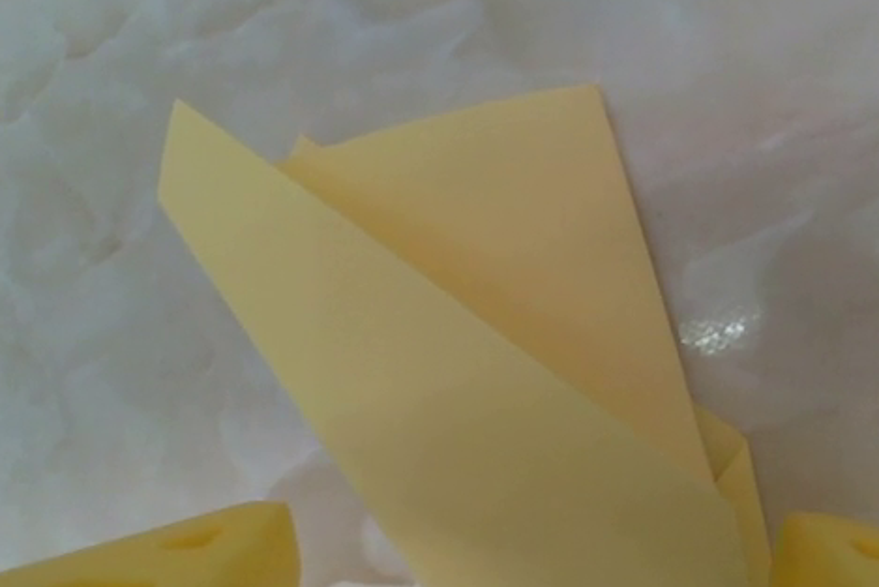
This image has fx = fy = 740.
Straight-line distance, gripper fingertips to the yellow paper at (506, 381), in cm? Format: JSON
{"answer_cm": 2.8}
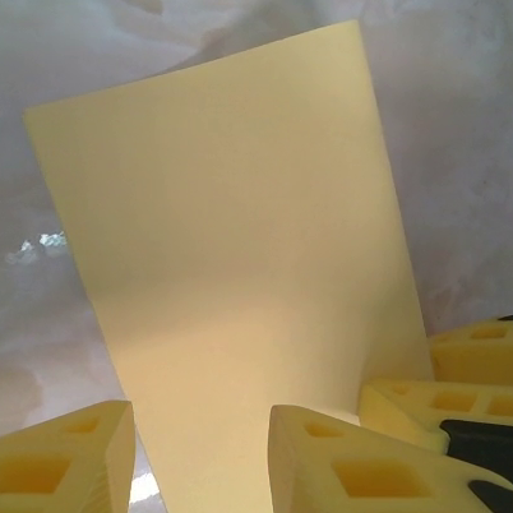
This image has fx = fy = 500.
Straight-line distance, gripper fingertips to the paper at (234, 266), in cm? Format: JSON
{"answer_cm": 4.9}
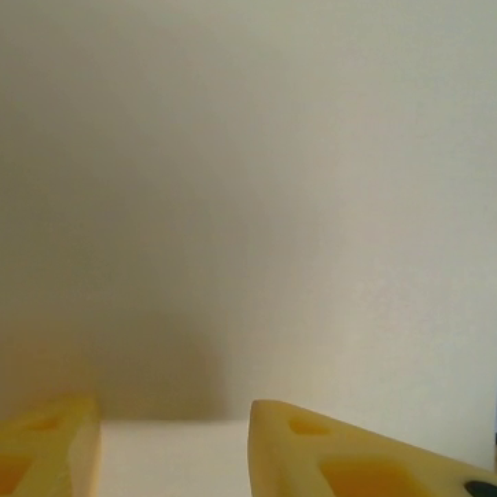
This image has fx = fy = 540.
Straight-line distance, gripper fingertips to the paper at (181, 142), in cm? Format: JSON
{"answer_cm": 4.9}
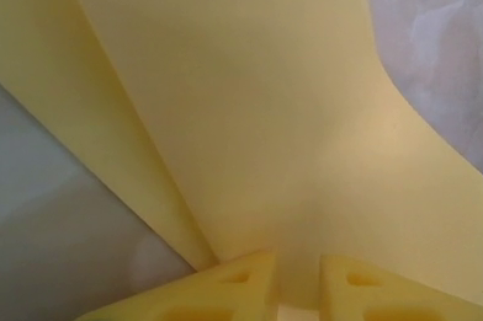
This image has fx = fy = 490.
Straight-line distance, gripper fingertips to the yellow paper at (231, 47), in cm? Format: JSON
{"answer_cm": 4.6}
